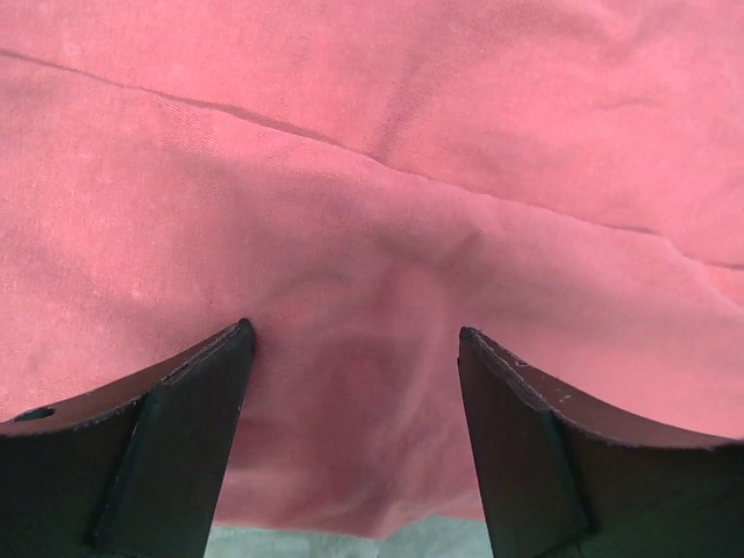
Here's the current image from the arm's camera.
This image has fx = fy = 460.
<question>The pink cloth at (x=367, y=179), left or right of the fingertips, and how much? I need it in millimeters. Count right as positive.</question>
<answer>5</answer>
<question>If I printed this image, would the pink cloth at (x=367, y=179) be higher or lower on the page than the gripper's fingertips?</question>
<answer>higher</answer>
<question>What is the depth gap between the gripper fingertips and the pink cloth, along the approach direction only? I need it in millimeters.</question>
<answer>33</answer>
